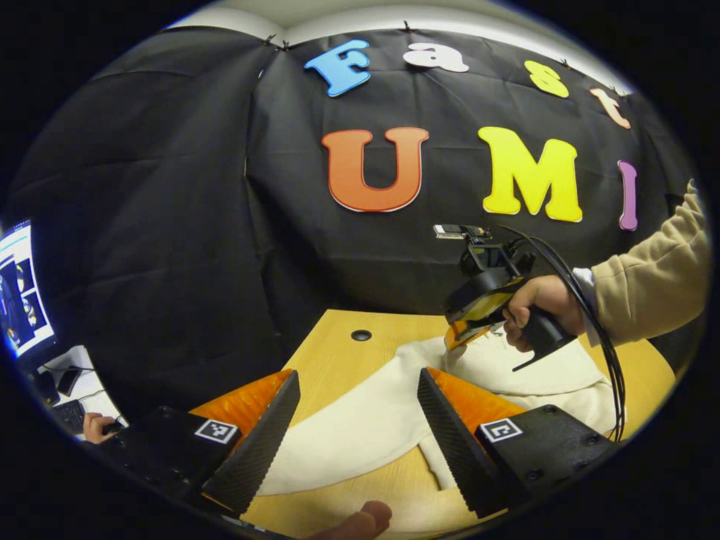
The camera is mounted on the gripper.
est. distance the surface at (448, 215) to the garment located at (364, 420)	56.0 centimeters
the garment located at (364, 420)/the surface at (517, 301) closer to camera	The surface at (517, 301)
real distance the surface at (491, 186) to the surface at (496, 431)	64.8 centimeters
the surface at (374, 420) depth	29.7 centimeters
estimated depth of the surface at (325, 141)	62.0 centimeters
